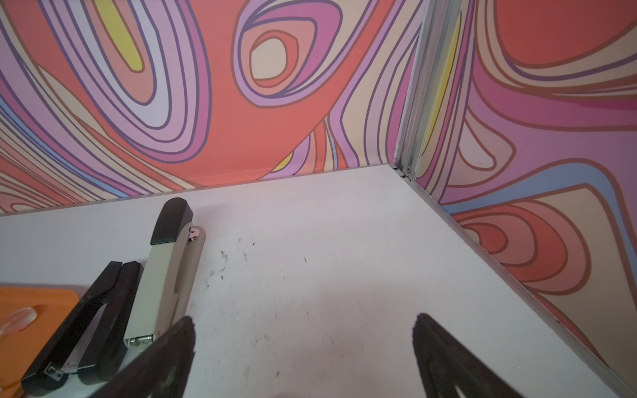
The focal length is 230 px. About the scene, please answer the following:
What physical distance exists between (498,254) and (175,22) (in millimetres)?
544

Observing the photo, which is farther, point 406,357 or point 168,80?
point 168,80

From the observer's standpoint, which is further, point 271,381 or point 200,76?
point 200,76

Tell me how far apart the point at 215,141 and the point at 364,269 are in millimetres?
320

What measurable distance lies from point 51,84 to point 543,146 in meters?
0.640

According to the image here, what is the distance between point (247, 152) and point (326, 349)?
1.079ft

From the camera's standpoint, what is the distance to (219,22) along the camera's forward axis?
12.49 inches

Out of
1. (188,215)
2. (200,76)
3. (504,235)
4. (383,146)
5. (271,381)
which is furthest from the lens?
(383,146)

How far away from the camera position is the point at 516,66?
28.0 centimetres

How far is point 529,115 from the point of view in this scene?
10.73 inches

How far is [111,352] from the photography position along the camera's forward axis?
0.572 feet

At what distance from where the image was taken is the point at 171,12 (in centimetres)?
30.0

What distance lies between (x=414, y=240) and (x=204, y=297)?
258 millimetres

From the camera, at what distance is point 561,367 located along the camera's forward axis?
0.637 feet

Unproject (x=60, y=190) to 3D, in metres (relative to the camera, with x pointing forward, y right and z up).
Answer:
(0.371, -0.454, 0.013)

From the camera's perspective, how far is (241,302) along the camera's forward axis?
0.756 feet

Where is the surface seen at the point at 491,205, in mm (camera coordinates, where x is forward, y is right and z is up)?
(332, 242, -8)

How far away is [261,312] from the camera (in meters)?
0.223

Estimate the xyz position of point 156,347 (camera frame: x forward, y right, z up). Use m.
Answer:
(0.072, -0.054, -0.046)

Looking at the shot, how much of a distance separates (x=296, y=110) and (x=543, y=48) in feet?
1.035

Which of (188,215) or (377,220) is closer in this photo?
(188,215)

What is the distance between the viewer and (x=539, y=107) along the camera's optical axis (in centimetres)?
26.2

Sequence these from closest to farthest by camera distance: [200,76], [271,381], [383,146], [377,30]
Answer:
[271,381] → [200,76] → [377,30] → [383,146]
